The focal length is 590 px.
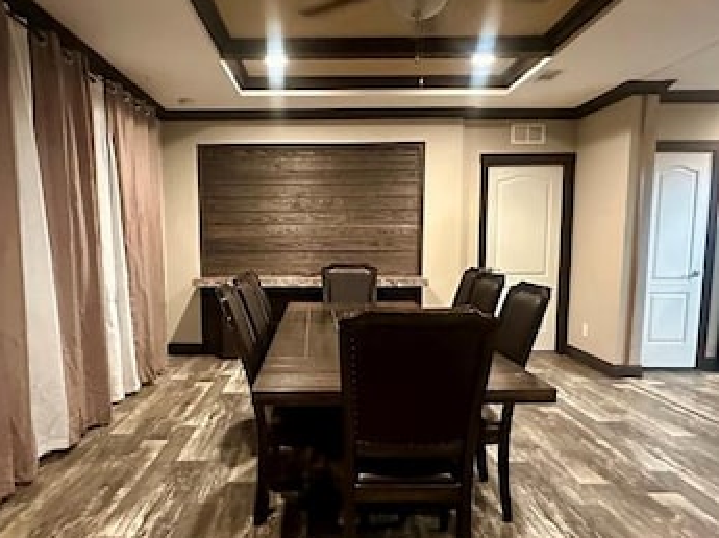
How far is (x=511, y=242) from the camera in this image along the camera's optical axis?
252 inches

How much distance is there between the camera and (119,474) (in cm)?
303

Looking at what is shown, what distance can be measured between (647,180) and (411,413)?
421cm

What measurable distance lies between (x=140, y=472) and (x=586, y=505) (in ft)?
7.46

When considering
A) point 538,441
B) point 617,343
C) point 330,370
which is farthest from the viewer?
point 617,343

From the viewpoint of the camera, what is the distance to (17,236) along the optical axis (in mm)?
2840

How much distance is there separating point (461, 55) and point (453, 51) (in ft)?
0.23

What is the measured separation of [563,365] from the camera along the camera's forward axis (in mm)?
5879

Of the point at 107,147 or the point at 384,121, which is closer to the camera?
the point at 107,147

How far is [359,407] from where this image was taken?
1939mm

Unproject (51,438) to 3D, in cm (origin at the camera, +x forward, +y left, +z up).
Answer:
(318, 175, -97)

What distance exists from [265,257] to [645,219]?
11.6 ft

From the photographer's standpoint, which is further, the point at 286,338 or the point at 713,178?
the point at 713,178

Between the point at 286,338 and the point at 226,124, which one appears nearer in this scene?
the point at 286,338

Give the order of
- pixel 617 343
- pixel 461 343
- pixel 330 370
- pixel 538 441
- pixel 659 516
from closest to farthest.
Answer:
pixel 461 343 < pixel 330 370 < pixel 659 516 < pixel 538 441 < pixel 617 343

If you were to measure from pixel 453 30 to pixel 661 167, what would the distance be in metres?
2.55

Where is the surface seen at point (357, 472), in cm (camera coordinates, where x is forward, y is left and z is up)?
(203, 1, -71)

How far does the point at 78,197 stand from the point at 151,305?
158 cm

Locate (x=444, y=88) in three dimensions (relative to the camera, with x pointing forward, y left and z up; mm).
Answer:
(5412, -729, 1574)

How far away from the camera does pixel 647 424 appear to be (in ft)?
13.5

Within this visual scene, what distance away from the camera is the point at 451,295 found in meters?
6.22

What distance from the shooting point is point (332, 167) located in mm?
6127

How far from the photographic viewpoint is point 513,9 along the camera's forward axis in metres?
3.88
